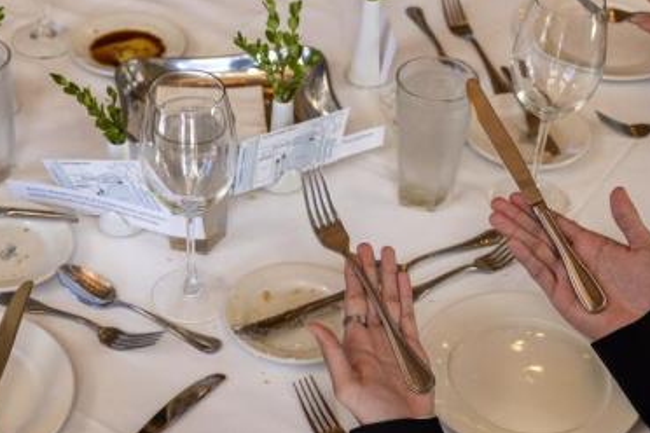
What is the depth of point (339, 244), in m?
1.28
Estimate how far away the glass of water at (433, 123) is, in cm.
131.8
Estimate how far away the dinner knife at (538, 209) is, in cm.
126.0
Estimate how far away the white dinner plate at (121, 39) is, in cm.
158.3
